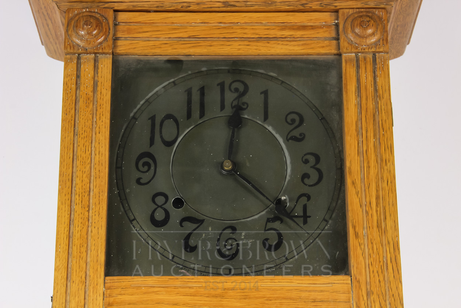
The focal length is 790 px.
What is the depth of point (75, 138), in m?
0.669
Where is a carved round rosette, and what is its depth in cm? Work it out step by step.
Position in the image: (363, 29)
Endpoints: (344, 27), (383, 29)
Apparent size = √((383 − 344)² + (29 − 27)²) = 39 px
Physical size ≈ 3.5 cm
Distance from the camera = focal length × physical size / apparent size = 790 × 3.5 / 39 = 70.9 cm
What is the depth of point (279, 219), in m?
0.671
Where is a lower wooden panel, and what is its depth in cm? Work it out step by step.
Position in the image: (228, 292)
Endpoints: (106, 292), (351, 292)
Apparent size = 351 − 106 = 245 px
Physical size ≈ 20.2 cm
Distance from the camera = focal length × physical size / apparent size = 790 × 20.2 / 245 = 65.1 cm
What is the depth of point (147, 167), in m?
0.680
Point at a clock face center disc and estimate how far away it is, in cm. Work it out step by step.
Position in the image: (219, 184)
Endpoints: (171, 169), (286, 168)
Apparent size = √((286 − 171)² + (169 − 168)²) = 115 px
Physical size ≈ 9.9 cm
Distance from the camera = focal length × physical size / apparent size = 790 × 9.9 / 115 = 68.0 cm
